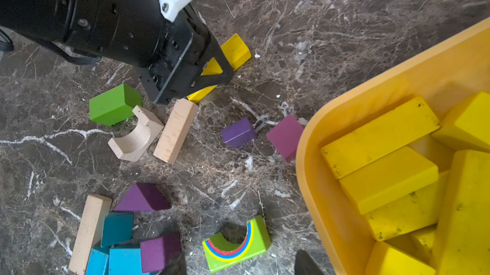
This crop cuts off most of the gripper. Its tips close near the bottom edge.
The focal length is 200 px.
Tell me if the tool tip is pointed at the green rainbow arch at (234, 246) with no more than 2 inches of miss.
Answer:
no
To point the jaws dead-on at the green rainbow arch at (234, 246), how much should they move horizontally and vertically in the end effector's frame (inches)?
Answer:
left: 0.2 inches, then down: 3.3 inches
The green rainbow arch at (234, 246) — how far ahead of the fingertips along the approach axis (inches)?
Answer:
2.9 inches
